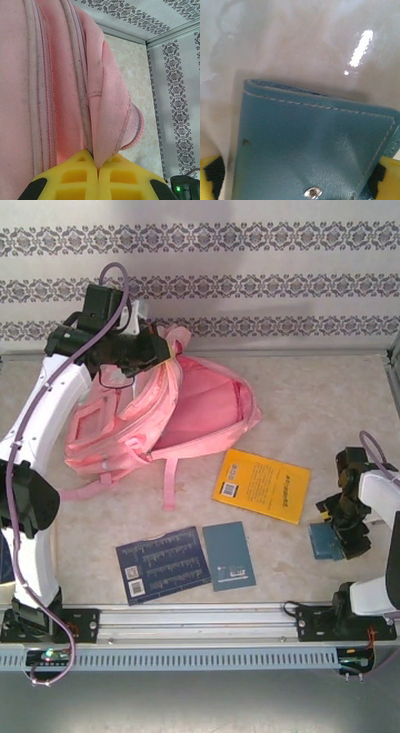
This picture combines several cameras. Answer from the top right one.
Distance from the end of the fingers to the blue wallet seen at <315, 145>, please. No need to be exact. About 3cm
